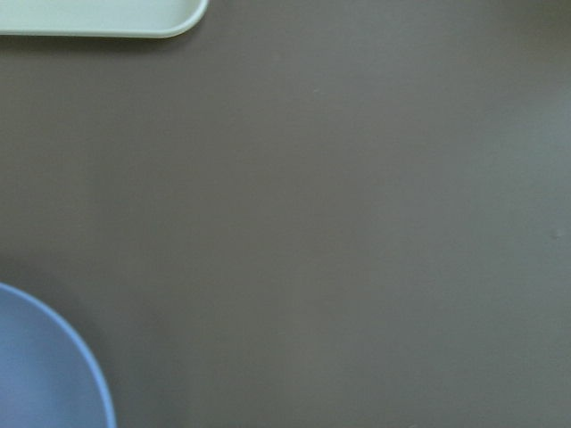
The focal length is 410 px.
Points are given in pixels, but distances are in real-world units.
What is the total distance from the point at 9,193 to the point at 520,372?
383mm

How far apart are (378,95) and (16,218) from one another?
27.7cm

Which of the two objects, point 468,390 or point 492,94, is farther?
point 492,94

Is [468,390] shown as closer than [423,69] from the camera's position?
Yes

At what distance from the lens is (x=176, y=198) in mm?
297

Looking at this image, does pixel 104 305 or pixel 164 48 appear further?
pixel 164 48

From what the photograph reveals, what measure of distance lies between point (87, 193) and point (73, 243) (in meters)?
0.038

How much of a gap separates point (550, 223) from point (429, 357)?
0.130 metres

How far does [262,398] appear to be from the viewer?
11.13 inches

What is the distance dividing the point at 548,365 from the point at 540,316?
33 mm

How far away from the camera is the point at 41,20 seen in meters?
0.309

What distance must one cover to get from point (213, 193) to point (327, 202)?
83 millimetres

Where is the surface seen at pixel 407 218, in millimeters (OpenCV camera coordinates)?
(86, 4, 295)

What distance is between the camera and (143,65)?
30.8 centimetres

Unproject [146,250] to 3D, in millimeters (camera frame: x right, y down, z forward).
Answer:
(-99, 27, 293)

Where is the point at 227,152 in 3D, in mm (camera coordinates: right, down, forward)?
(-43, -44, 301)

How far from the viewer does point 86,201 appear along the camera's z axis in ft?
0.974

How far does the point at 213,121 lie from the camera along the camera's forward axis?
30.4cm

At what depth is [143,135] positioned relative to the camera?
30.2 centimetres

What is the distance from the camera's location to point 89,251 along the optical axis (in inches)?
11.53

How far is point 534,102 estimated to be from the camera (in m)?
0.305
